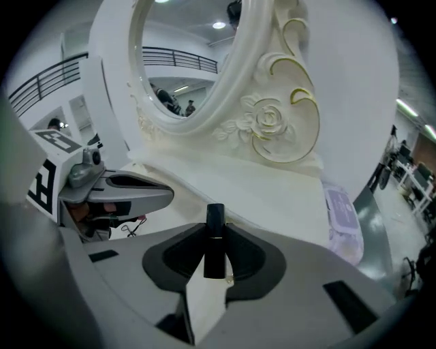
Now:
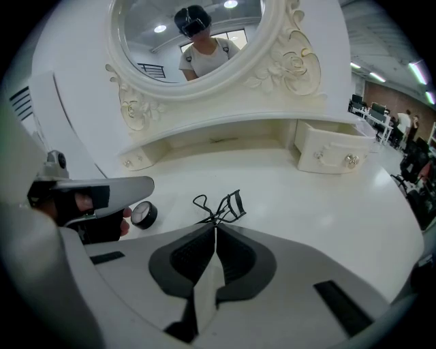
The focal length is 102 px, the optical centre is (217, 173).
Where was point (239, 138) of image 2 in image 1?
hidden
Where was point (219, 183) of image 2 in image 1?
[158, 214]
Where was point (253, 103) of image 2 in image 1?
[220, 156]
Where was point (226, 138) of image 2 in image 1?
hidden
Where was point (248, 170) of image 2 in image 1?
[179, 216]
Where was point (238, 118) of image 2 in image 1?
[176, 179]
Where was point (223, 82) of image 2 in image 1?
[194, 131]
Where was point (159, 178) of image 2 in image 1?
hidden
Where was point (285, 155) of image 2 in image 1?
hidden
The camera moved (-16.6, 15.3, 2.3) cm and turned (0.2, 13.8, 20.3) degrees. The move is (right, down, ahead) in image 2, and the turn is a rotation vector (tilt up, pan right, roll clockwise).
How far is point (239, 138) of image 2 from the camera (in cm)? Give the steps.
Match in image 1: hidden, so can't triangulate
Depth by eye: about 30.1 cm
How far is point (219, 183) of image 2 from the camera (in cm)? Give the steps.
Match in image 1: (158, 214)
Lens distortion: too large to triangulate
Depth by eye: about 18.2 cm
